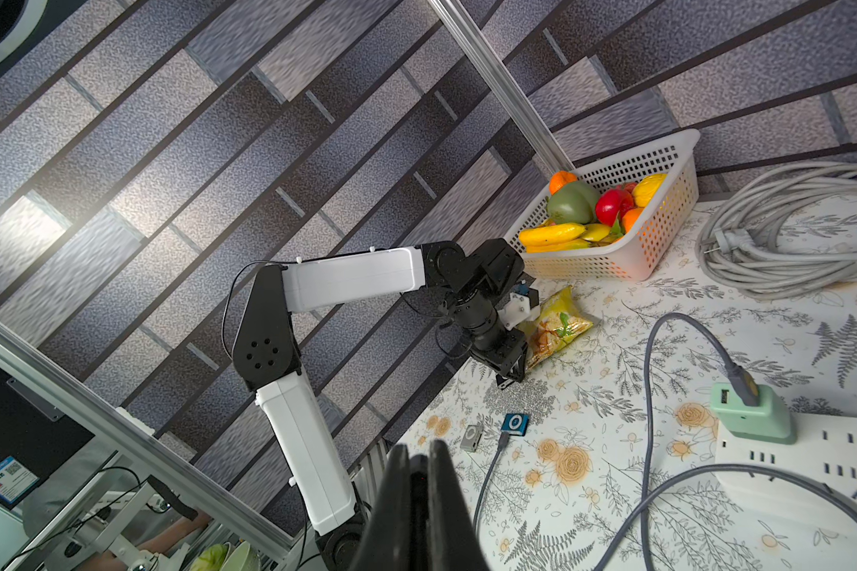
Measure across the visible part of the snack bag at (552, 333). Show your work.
True size ≈ 6.4 cm
Edge pixels: (540, 314), (562, 348)
Size in pixels = √((562 − 540)² + (348 − 314)²) = 40 px
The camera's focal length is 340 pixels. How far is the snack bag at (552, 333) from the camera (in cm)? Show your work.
Distance from the camera = focal length × true size ÷ size in pixels = 340 × 6.4 ÷ 40 = 54.4 cm
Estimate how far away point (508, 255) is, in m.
0.522
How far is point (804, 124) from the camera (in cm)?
44.4
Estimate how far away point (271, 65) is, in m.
0.670
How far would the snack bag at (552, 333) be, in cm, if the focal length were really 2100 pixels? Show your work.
Distance from the camera = focal length × true size ÷ size in pixels = 2100 × 6.4 ÷ 40 = 336.0 cm
